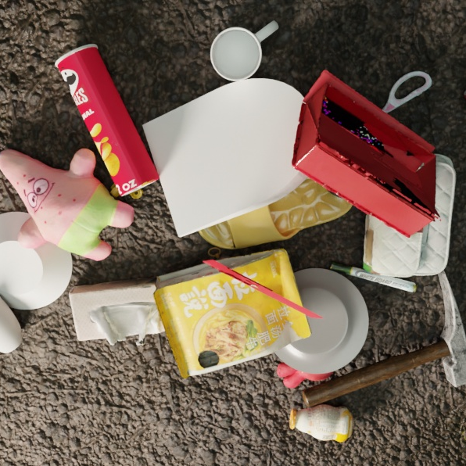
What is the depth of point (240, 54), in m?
1.03
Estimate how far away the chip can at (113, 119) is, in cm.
109.9
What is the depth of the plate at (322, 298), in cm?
120.7
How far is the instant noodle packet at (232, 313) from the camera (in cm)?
115.1
